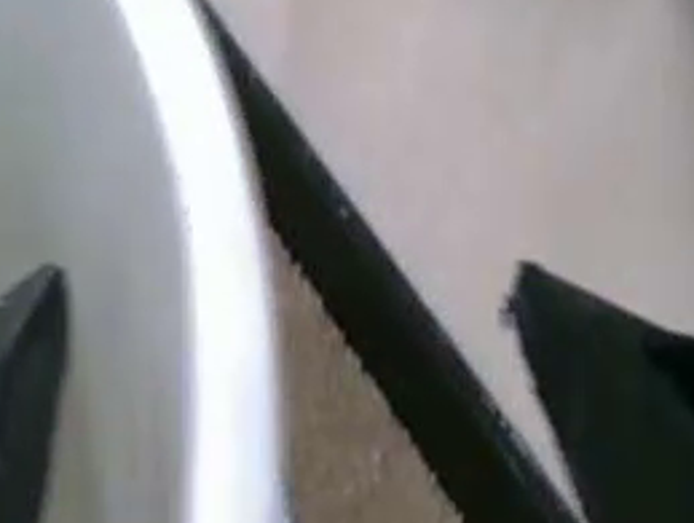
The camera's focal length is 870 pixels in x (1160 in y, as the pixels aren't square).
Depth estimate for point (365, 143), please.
~0.385 m.
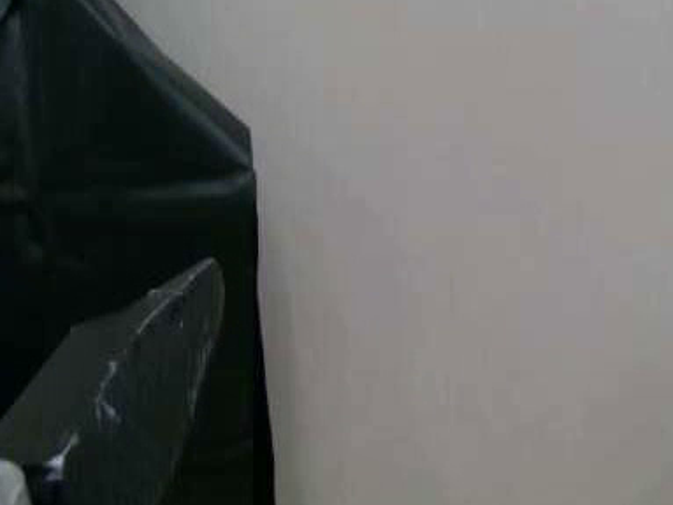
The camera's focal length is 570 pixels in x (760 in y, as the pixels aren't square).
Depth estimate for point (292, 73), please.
~0.390 m.
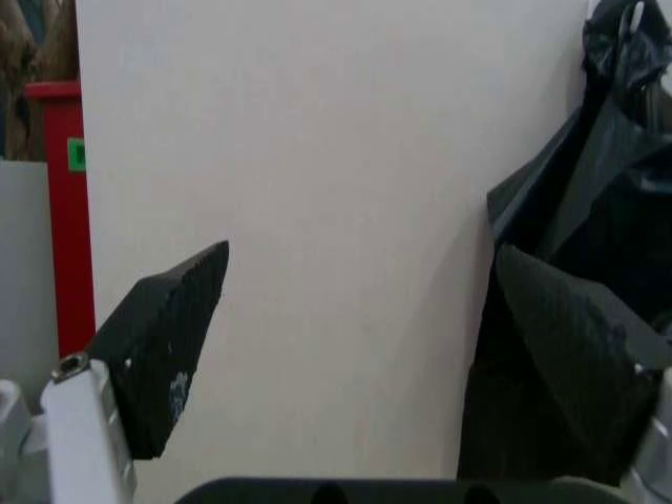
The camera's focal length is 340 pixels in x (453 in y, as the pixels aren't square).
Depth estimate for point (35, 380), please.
~0.643 m.
